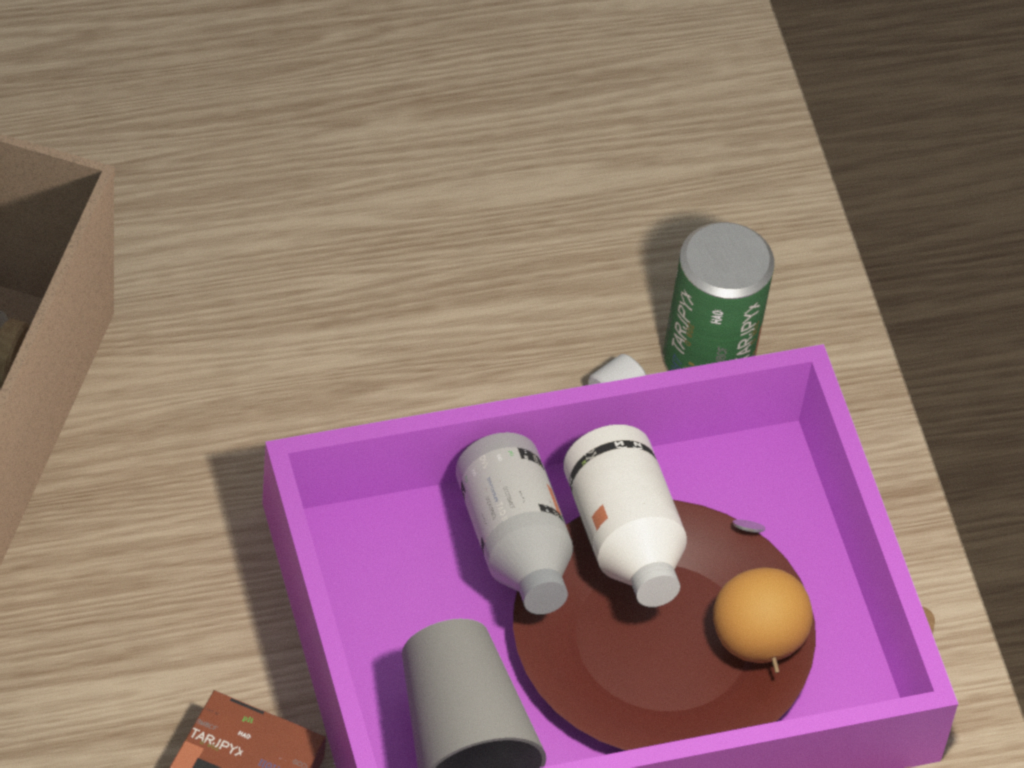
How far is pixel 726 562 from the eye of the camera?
2.997 metres

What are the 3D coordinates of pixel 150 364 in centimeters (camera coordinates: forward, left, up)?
(307.3, 25.6, 1.4)

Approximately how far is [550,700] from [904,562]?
257mm

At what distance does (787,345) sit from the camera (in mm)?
3125

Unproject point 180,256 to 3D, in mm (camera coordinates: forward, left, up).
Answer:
(3130, 239, 92)

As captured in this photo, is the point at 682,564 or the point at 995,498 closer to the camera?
the point at 682,564

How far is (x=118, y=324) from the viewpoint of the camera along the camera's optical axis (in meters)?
3.091

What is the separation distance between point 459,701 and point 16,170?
491mm

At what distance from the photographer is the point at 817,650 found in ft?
9.753

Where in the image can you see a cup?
(465,701)

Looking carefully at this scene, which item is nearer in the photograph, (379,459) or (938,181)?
(379,459)

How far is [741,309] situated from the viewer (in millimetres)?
3012

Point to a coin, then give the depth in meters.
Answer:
(749,525), 2.993 meters

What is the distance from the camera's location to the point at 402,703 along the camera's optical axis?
2.923 metres

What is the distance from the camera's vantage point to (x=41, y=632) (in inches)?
115.64

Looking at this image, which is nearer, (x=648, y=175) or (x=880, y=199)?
(x=648, y=175)

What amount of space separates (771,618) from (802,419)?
218 mm

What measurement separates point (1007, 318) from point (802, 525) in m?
1.292

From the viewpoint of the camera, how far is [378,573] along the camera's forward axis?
298.2 cm
